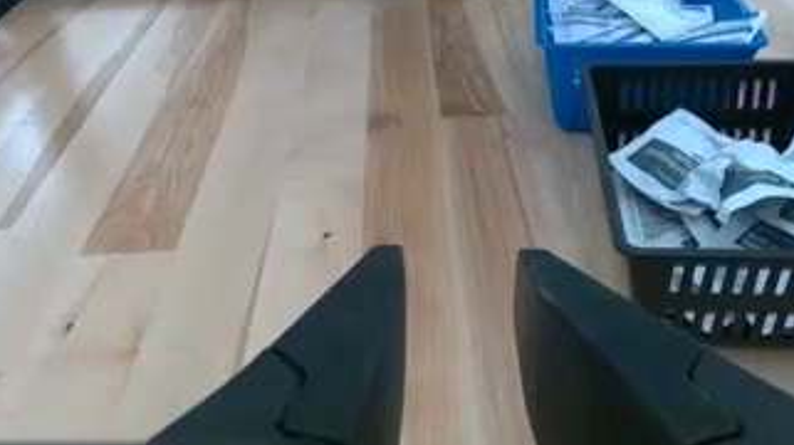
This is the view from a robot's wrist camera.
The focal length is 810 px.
Operator: In a straight line, how far is the black tray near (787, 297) from the fingertips?
Robot: Distance is 20.5 centimeters.
